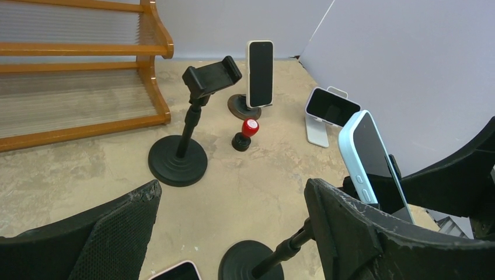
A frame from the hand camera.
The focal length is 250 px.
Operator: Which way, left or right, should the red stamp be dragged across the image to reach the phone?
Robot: right
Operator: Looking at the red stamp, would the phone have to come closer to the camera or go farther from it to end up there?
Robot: farther
